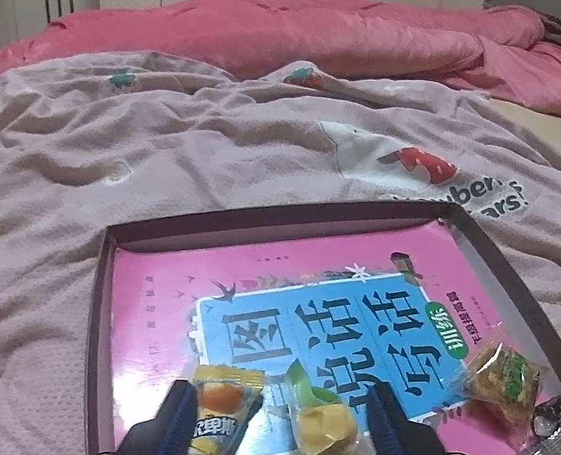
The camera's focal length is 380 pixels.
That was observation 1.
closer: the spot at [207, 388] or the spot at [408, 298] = spot at [207, 388]
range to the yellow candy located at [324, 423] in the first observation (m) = 0.161
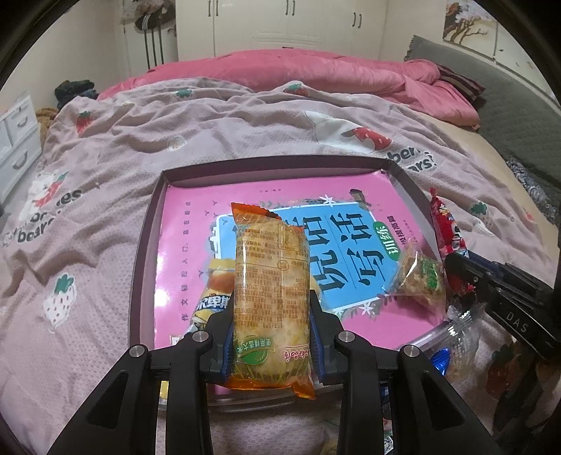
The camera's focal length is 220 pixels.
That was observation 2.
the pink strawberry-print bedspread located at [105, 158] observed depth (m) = 0.250
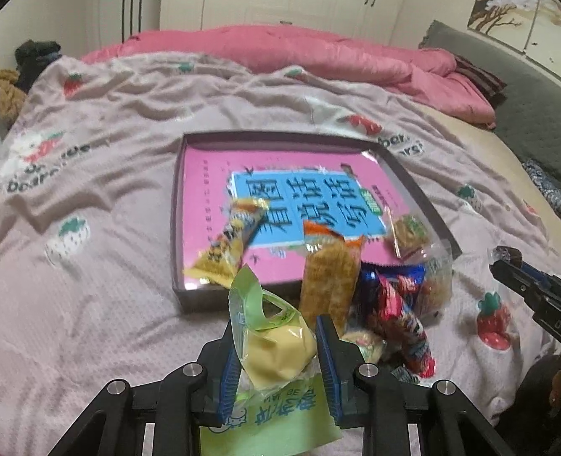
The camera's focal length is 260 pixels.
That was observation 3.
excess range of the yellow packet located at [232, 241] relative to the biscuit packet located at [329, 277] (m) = 0.035
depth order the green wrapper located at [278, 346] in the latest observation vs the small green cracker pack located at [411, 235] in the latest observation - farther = small green cracker pack
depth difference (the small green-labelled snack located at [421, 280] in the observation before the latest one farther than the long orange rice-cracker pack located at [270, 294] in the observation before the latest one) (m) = 0.052
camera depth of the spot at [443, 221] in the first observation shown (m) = 0.324
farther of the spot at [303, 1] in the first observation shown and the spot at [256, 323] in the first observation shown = spot at [303, 1] in the first observation shown
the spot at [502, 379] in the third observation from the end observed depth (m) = 0.184
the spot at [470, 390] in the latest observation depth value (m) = 0.161
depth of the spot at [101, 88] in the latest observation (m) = 0.402
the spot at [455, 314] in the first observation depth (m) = 0.260
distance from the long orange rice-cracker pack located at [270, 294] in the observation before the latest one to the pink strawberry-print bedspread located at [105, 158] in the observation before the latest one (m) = 0.349
